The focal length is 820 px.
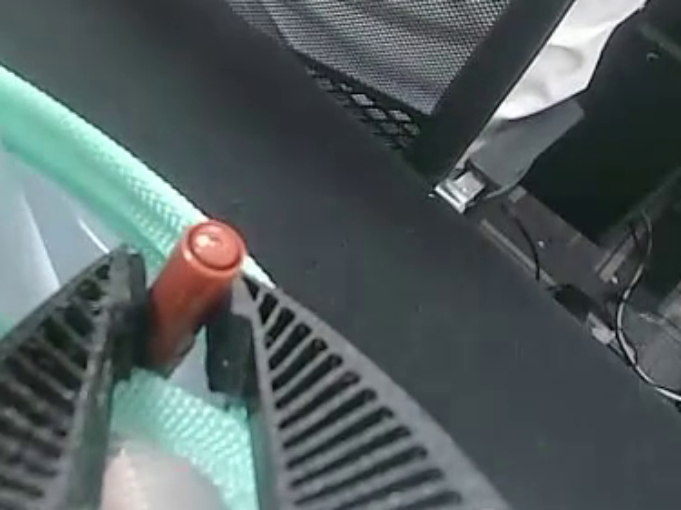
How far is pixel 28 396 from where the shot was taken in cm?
9.8

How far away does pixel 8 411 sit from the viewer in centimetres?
9.5

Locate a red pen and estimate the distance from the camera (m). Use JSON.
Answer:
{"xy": [207, 253], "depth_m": 0.120}

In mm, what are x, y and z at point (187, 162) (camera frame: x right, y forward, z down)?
(-67, 356, -40)

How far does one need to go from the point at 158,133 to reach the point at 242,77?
6.1 centimetres

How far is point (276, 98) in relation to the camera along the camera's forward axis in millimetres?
399

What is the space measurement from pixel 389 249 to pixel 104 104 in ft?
0.47

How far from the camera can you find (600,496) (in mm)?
367

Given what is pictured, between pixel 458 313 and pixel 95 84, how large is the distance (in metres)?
0.19

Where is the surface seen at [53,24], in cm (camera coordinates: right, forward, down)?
(-13.2, 36.2, -10.6)

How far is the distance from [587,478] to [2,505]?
1.053 ft

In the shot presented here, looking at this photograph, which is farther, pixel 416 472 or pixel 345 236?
pixel 345 236

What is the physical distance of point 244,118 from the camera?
38.4 centimetres

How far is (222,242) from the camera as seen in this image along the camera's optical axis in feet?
0.40

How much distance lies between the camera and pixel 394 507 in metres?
0.09

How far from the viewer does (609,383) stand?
401 millimetres

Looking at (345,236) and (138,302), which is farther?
(345,236)
